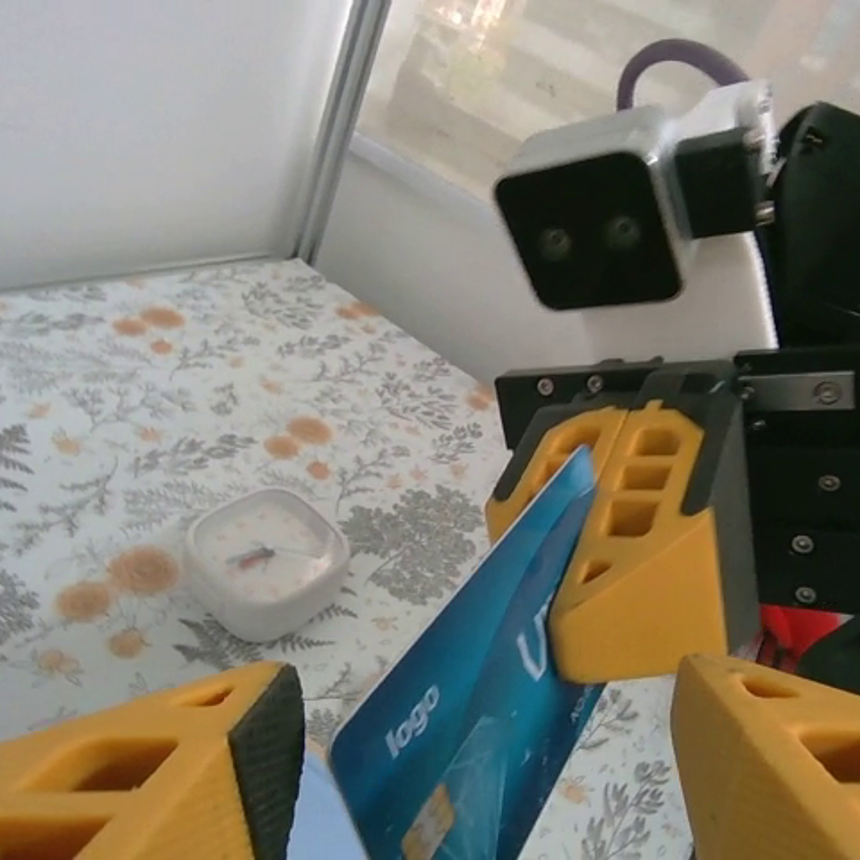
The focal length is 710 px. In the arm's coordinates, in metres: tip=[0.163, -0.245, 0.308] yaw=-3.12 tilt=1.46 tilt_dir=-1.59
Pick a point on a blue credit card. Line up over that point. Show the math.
Blue credit card: at (448, 760)
Spot straight below the gripper: (440, 772)
Gap right in the picture ≈ 0.002 m
Gap up in the picture ≈ 0.003 m
Picture right, in the arm's axes = (cos(yaw), sin(yaw)) = (cos(-3.12), sin(-3.12)) = (-1.000, -0.022)
Picture up, in the arm's axes = (-sin(yaw), cos(yaw)) = (0.022, -1.000)
Move = gap right × picture right + gap up × picture up = 0.002 × (-1.000, -0.022) + 0.003 × (0.022, -1.000) = (-0.002, -0.003) m
Goal = tip + move = (0.163, -0.245) + (-0.002, -0.003) = (0.161, -0.248) m
Distance to move = √((-0.002)² + (-0.003)²) = 0.004 m
Already lined up (within 0.02 m)? 0.004 < 0.02, so yes
